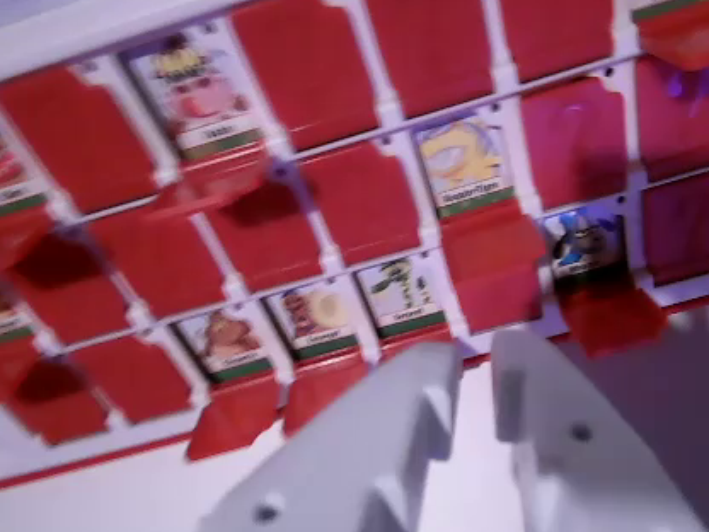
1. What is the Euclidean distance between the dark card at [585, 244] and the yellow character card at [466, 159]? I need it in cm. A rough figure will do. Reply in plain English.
Straight-line distance, the dark card at [585, 244] to the yellow character card at [466, 159]: 5 cm.
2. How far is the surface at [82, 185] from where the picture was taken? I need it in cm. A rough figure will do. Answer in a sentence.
From where the picture was taken, the surface at [82, 185] is about 17 cm away.
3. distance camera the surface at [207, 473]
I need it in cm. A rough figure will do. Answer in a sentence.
The estimated depth of the surface at [207, 473] from the camera is 23 cm.
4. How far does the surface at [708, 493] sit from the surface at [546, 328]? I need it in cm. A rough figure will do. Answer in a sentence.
The direct distance between the surface at [546, 328] and the surface at [708, 493] works out to 8 cm.
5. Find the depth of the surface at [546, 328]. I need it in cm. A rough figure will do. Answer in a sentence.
Relative to the camera, the surface at [546, 328] sits at a depth of 20 cm.
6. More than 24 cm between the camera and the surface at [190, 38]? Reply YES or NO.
NO
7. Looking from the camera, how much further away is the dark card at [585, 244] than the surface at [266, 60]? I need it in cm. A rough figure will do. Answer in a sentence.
Relative to the surface at [266, 60], the dark card at [585, 244] is further back by 4 cm.
